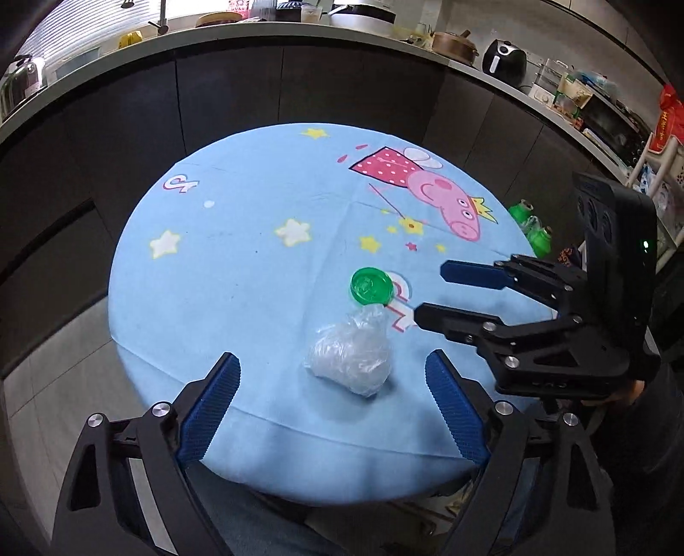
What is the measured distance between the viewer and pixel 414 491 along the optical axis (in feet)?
0.441

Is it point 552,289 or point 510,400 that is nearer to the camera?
point 552,289

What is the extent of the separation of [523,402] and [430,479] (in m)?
0.115

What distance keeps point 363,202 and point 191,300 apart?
220 millimetres

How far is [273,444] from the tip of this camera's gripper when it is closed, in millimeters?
78

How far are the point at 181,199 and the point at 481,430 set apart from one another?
34.3cm

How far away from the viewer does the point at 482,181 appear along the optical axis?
1.257 m

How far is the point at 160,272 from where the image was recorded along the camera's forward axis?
0.205 m

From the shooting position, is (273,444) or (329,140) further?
(329,140)

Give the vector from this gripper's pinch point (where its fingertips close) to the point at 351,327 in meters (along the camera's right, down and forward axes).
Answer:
(0.009, -0.012, 0.021)

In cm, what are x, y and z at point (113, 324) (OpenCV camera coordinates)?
(-19.5, 3.3, 16.7)

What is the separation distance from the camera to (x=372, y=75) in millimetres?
821

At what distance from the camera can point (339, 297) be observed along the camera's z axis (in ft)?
0.726

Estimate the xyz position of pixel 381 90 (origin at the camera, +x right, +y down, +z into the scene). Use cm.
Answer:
(20.3, -87.5, 91.9)

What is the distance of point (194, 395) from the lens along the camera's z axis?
0.079 metres

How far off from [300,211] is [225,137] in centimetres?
65.2

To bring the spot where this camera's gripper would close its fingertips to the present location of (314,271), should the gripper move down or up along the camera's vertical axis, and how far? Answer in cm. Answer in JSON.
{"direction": "up", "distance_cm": 4.9}

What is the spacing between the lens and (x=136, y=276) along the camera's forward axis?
0.198 metres

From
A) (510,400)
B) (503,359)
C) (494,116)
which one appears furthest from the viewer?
(494,116)

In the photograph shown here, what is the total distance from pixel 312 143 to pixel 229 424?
15.95 inches

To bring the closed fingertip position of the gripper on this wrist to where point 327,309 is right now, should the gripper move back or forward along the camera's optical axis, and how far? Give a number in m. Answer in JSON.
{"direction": "forward", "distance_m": 0.082}

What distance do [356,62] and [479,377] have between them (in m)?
1.088

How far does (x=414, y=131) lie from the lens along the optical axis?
4.225 ft

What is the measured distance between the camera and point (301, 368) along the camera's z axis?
0.587 feet

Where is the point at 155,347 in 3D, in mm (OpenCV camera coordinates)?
(-140, 47, 165)

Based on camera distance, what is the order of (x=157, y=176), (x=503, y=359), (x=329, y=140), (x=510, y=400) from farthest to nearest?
(x=157, y=176) → (x=329, y=140) → (x=510, y=400) → (x=503, y=359)
